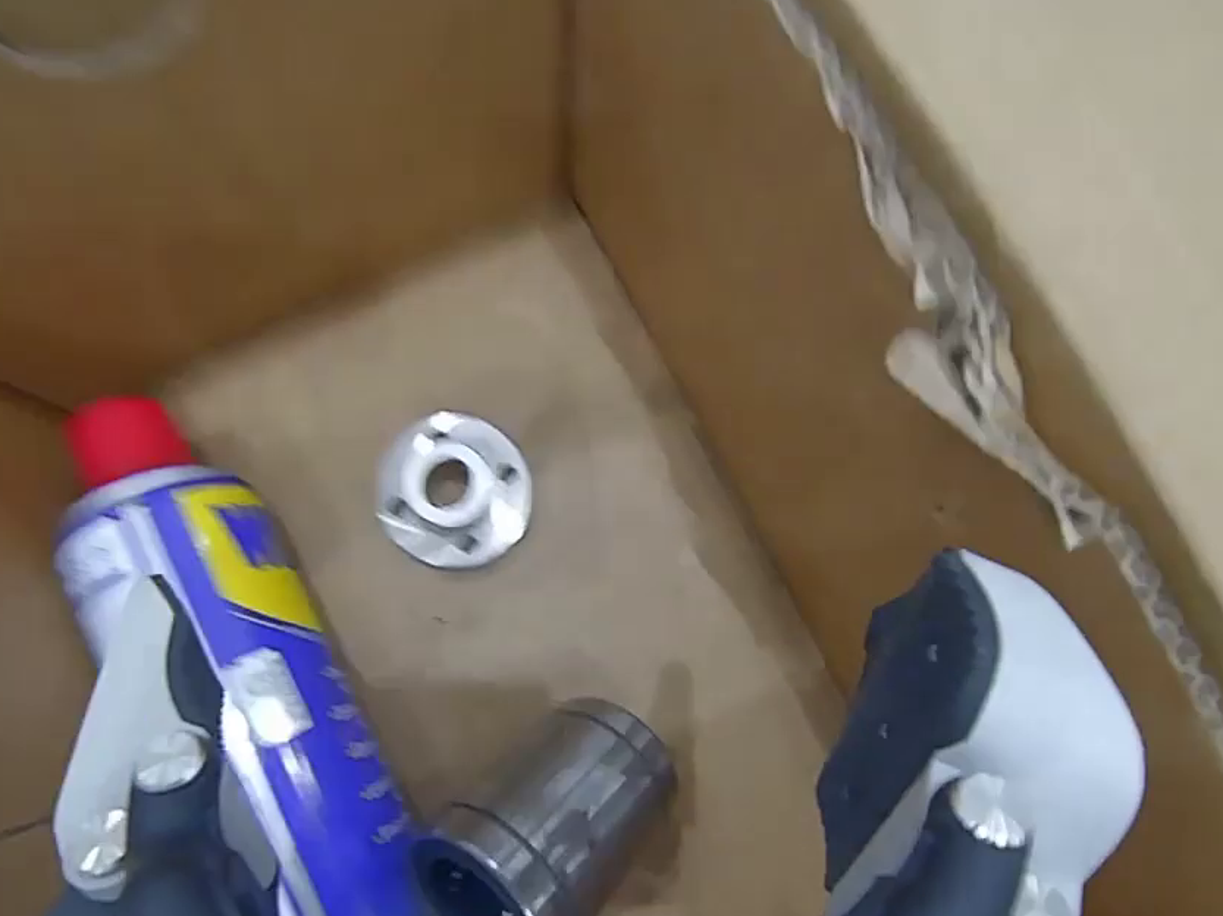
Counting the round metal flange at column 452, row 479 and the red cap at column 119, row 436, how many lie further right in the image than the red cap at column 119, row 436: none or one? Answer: one
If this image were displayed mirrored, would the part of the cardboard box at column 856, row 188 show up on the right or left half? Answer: left
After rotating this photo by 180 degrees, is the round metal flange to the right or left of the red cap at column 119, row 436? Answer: left
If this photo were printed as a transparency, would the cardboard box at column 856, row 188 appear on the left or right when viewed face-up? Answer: right
